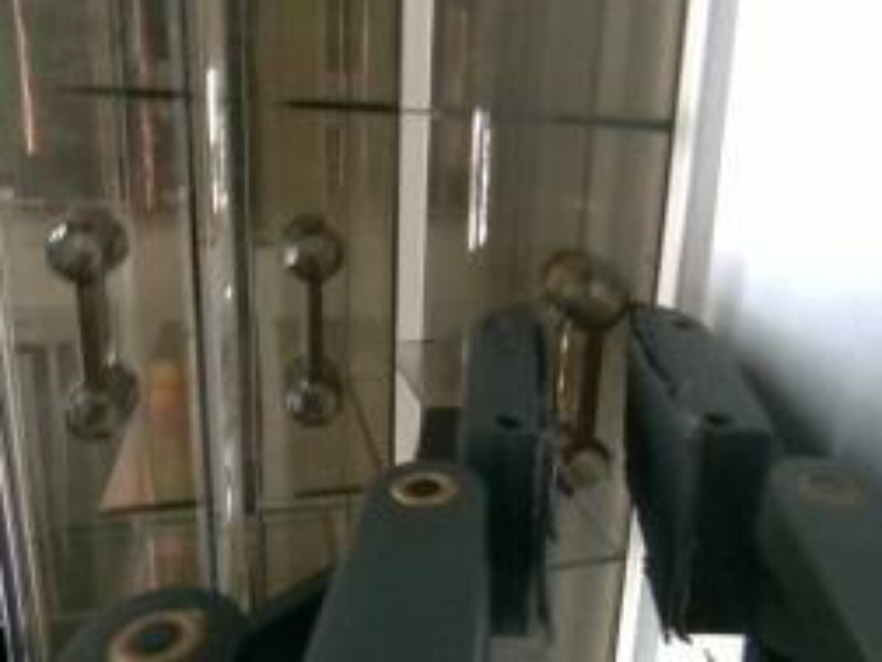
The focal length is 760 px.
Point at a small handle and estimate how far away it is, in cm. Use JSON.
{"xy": [89, 239], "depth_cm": 9.7}
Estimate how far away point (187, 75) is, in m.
0.099
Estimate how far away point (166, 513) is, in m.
0.115
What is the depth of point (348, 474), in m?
0.125
